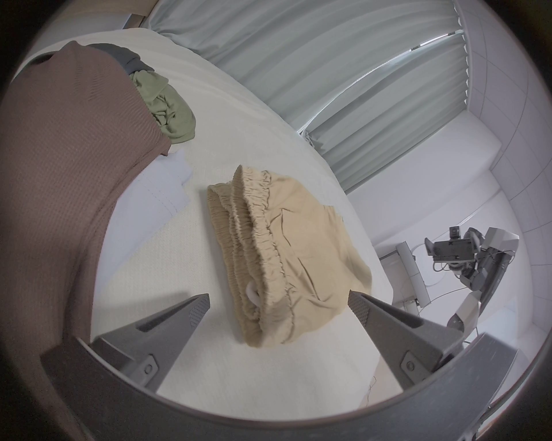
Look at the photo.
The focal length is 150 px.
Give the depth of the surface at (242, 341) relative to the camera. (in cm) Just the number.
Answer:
10
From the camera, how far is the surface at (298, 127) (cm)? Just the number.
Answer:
118
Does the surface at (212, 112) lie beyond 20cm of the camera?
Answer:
yep
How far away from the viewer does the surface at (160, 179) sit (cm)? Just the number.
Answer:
10
